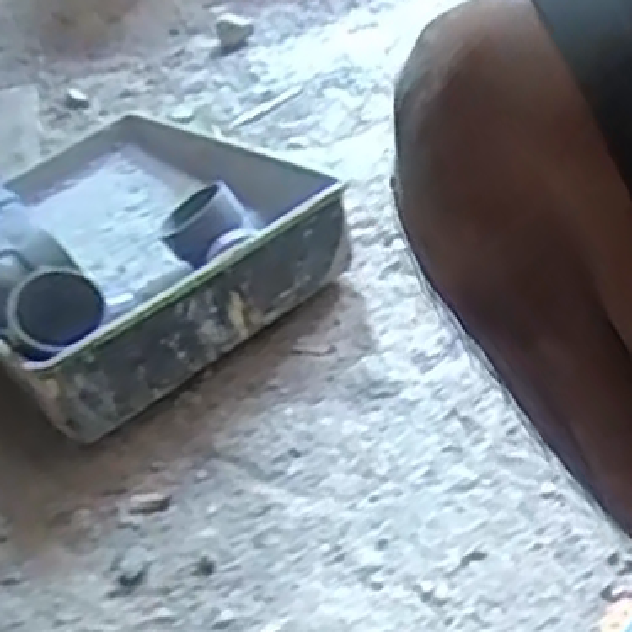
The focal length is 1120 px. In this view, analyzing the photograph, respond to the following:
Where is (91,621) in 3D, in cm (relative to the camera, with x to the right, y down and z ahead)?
(-13.2, 17.9, 69.9)

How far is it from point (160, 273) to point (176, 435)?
0.155 metres

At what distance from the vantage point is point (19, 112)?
47.72 inches

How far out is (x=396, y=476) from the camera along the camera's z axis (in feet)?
2.442

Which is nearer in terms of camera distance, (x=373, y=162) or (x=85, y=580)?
(x=85, y=580)

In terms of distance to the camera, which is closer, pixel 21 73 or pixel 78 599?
pixel 78 599

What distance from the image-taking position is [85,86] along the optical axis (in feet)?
4.205

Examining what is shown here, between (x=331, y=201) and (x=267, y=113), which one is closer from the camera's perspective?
(x=331, y=201)

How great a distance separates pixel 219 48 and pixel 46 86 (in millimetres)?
203

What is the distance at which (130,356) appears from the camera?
2.553ft

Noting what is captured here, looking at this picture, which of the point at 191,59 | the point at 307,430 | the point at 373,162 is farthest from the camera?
the point at 191,59

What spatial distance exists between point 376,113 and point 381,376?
370 mm

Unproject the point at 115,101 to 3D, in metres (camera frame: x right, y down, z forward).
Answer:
(-0.225, -0.241, 1.255)

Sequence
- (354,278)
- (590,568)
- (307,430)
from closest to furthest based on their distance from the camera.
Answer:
(590,568) → (307,430) → (354,278)

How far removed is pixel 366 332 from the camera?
852 mm

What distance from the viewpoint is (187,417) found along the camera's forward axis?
2.689 feet

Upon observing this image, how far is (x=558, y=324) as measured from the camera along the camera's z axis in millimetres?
348

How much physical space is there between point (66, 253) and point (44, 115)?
1.261 ft

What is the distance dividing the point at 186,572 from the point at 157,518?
4.7 cm

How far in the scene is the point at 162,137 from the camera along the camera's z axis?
1089mm

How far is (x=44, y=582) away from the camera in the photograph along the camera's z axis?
28.64 inches

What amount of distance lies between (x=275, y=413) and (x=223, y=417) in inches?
1.50

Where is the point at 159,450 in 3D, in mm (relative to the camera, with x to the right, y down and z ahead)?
(-107, 91, 793)
